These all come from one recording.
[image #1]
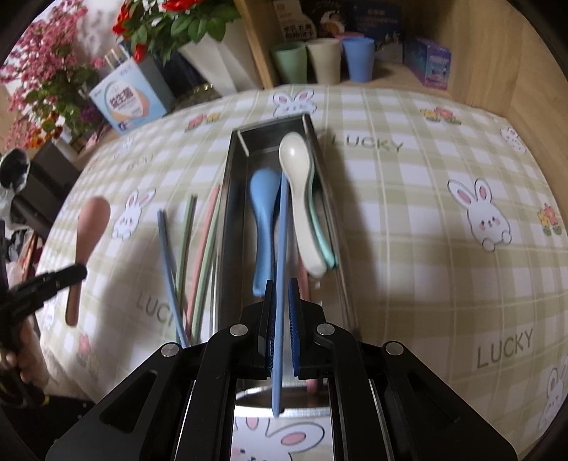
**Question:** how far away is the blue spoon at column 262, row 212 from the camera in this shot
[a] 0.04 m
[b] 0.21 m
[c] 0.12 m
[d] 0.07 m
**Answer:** b

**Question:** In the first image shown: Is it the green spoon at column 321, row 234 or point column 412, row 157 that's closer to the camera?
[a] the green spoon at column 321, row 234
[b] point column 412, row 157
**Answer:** a

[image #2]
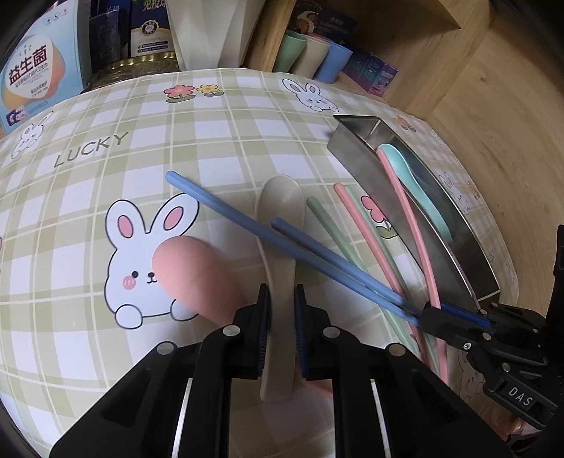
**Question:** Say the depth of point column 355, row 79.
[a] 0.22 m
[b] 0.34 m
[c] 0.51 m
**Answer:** c

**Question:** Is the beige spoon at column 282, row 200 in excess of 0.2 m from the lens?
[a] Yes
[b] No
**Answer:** b

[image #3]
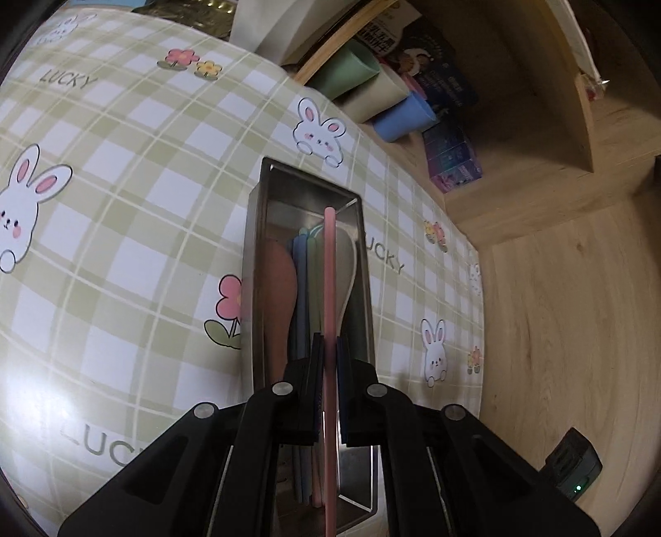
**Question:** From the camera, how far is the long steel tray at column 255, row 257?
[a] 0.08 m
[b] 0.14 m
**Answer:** b

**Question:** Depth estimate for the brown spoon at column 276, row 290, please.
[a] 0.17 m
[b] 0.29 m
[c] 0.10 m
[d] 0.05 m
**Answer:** a

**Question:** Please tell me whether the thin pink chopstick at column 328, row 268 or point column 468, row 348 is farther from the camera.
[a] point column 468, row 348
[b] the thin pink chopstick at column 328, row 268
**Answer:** a

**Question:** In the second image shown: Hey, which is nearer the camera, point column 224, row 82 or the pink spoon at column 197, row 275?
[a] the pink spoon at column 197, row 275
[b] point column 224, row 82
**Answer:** a

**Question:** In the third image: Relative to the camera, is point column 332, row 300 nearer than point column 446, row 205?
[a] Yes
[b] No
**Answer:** a

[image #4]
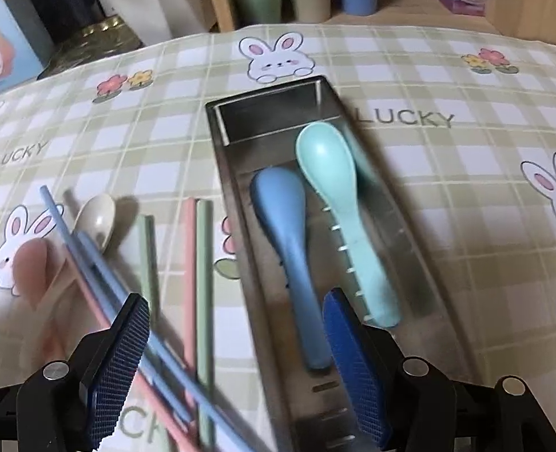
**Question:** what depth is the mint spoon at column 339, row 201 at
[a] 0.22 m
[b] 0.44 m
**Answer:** a

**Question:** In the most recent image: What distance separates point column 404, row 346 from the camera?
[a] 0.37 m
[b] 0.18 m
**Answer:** b

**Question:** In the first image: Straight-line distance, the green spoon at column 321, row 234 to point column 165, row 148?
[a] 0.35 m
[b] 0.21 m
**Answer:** a

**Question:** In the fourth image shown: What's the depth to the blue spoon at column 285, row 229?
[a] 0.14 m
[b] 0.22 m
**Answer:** b

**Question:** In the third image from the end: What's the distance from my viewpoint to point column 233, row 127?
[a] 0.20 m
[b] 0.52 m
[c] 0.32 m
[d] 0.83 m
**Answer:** a

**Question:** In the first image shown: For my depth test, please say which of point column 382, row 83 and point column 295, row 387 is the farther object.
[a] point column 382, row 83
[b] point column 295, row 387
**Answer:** a

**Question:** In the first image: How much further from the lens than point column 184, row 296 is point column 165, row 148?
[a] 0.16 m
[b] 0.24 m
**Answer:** a

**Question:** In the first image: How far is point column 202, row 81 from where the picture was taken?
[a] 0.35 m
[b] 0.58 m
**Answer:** b

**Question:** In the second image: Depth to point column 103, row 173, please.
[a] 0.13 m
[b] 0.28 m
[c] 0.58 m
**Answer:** a

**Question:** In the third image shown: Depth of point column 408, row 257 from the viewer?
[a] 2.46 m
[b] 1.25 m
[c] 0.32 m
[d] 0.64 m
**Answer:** c

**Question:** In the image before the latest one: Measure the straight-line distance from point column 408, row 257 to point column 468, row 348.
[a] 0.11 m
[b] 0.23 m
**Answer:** b

